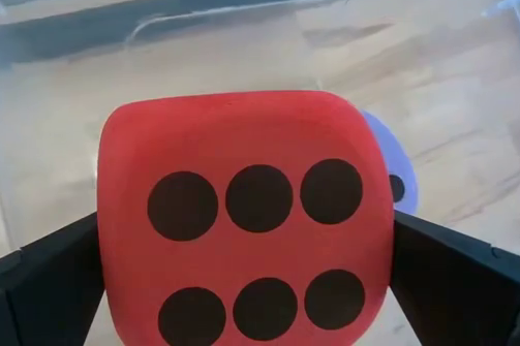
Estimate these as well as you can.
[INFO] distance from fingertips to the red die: 1.3 in.
